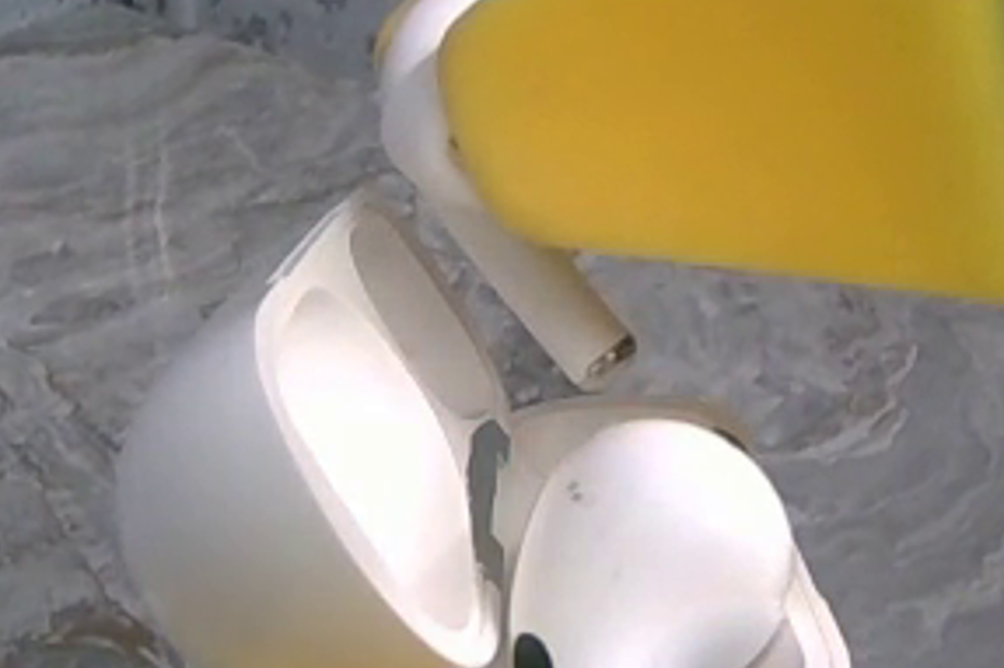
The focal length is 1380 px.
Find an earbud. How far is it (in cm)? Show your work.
Position in the image: (659, 543)
Edge pixels: (512, 577), (792, 577)
Apparent span = 792 - 512 = 280 px
Real span: about 1.4 cm
Depth = focal length * real span / apparent span = 1380 * 1.4 / 280 = 6.9 cm
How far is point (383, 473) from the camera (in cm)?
6.8
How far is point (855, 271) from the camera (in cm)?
8.4
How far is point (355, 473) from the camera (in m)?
0.065
